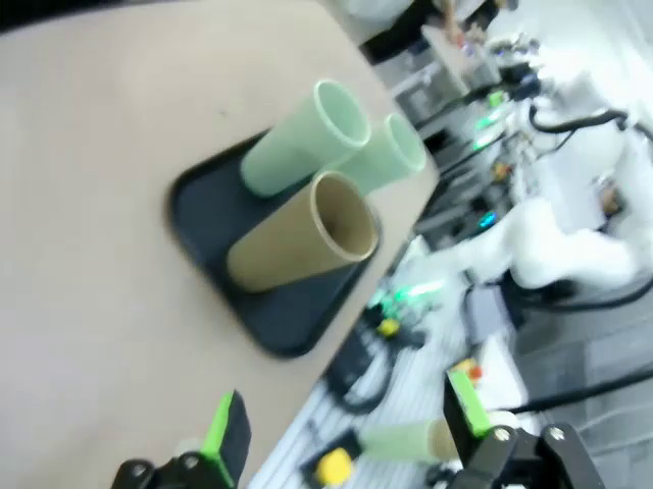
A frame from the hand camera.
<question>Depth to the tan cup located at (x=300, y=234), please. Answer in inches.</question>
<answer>13 in</answer>
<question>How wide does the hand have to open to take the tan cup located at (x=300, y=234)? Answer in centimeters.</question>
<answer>7 cm</answer>
